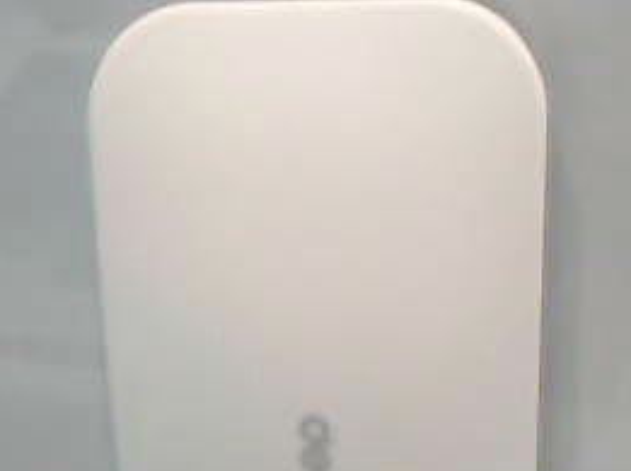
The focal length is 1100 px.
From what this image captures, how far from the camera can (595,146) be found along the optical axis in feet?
0.492

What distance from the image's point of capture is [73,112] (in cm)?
16.2

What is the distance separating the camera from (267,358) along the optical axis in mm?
161

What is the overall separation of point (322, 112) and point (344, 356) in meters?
0.036

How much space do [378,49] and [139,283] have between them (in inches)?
1.99

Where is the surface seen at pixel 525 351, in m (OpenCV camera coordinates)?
(0.030, 0.016, 0.154)

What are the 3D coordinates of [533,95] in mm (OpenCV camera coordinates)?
(28, -18, 145)

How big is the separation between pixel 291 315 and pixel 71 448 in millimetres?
48

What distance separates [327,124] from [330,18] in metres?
0.014

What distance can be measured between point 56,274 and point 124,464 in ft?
0.107

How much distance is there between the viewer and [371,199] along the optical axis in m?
0.151

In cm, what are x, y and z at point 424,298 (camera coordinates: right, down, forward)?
(1.5, 0.9, 15.4)

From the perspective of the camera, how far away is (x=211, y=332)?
0.532ft

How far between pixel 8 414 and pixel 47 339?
0.62 inches

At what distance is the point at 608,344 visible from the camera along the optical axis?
0.157m

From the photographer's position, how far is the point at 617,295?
0.510ft

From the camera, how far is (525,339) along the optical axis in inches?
6.06

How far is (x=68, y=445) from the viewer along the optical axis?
17.8 centimetres
